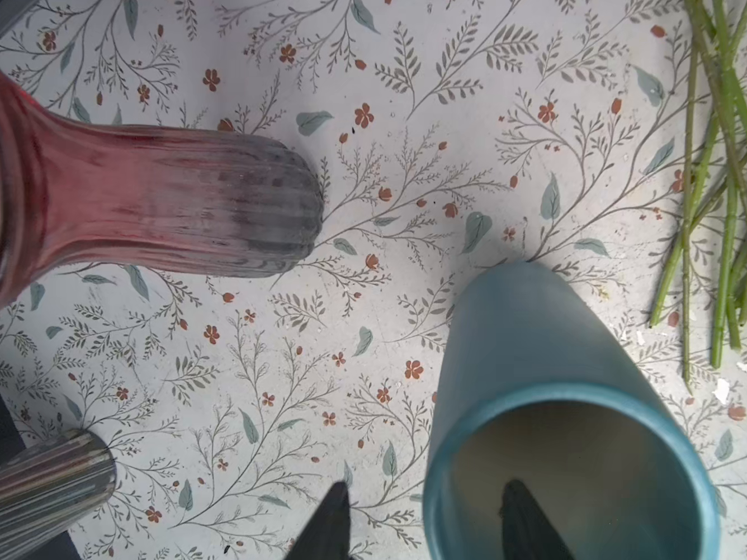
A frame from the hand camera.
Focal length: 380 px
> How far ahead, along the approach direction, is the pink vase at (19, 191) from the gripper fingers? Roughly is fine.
5 centimetres
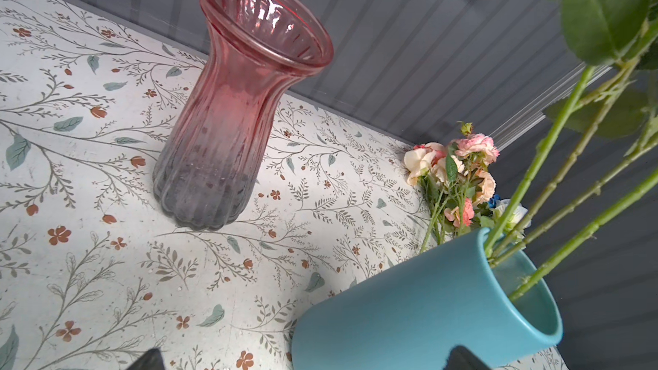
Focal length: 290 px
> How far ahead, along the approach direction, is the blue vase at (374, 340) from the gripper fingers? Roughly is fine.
8 centimetres
